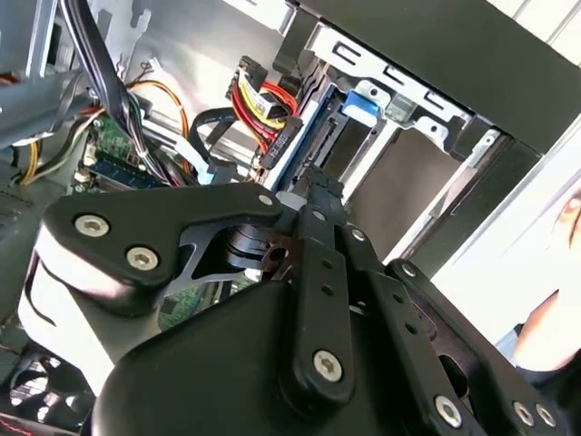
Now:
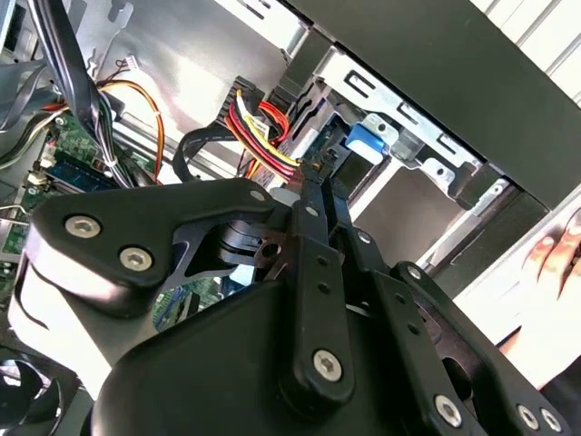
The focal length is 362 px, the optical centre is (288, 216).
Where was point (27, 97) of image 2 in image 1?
[68, 102]
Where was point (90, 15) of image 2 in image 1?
[115, 24]
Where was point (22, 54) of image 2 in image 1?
[61, 67]
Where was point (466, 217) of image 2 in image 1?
[462, 169]
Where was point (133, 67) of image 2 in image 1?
[157, 68]
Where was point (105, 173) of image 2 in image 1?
[139, 166]
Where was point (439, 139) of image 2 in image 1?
[427, 97]
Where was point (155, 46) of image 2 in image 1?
[173, 46]
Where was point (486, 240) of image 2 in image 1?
[482, 189]
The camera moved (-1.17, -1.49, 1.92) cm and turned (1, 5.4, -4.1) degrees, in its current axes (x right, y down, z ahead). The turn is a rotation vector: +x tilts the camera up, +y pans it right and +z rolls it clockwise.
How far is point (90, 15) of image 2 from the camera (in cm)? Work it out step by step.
Match in image 1: (115, 24)
Lens distortion: small
Without the rotation = (115, 24) rotated by (-1, -5.4, 4.1) degrees = (88, 9)
Shift in y = 9 − 15 = -6 px, too small to triangulate
Depth by eye ≈ 21.4 cm
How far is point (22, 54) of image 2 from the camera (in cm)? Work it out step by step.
Match in image 1: (61, 67)
Lens distortion: small
Without the rotation = (61, 67) rotated by (-1, -5.4, 4.1) degrees = (24, 47)
Shift in y = 47 − 54 = -7 px, too small to triangulate
Depth by eye ≈ 26.4 cm
